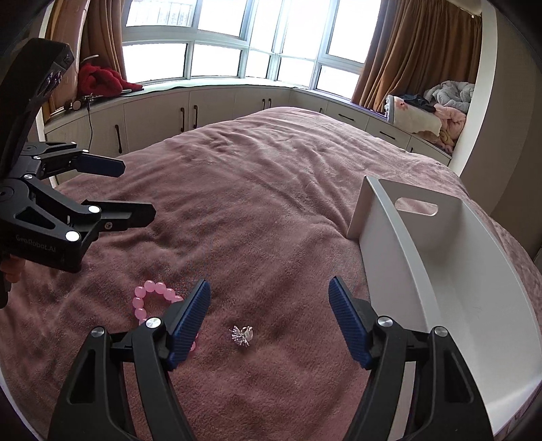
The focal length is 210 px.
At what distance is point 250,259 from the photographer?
223mm

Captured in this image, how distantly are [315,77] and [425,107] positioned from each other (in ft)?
4.249

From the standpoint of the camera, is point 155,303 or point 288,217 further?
point 288,217

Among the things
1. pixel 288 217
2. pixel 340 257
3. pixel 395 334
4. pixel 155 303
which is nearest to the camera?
pixel 395 334

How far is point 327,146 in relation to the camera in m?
0.492

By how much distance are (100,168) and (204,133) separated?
0.354 m

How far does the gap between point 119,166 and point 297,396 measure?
0.880 ft

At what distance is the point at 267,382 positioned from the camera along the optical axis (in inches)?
5.23

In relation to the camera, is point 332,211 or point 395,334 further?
point 332,211

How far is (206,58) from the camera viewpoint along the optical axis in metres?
1.339

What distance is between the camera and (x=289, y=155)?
42.5 centimetres

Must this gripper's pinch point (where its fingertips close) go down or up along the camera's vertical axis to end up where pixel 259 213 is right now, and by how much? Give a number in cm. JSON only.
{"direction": "up", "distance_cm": 5.2}

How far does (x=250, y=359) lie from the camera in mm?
148

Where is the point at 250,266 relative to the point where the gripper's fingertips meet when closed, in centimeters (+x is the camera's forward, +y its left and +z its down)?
(8.7, 2.2, 0.6)

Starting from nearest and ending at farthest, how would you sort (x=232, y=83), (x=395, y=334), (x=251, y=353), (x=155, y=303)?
(x=395, y=334), (x=251, y=353), (x=155, y=303), (x=232, y=83)

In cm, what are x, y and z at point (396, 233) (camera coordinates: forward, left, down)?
(14.7, -10.2, 0.6)

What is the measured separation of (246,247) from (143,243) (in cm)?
12.6

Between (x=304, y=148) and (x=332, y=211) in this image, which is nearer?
(x=332, y=211)

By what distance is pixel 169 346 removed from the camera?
6.3 centimetres

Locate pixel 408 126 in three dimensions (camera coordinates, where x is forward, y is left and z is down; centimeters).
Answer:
(117.0, -102.3, -73.5)

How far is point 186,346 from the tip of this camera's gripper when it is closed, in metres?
0.069

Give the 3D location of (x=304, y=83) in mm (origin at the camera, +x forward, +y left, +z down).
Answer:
(1988, -395, -1651)

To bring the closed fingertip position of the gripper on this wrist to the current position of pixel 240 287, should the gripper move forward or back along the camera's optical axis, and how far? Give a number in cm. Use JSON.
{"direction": "forward", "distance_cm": 6.8}

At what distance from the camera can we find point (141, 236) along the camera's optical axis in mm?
221

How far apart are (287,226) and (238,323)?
141mm

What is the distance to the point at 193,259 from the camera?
8.36 inches

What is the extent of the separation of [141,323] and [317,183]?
1.105 feet
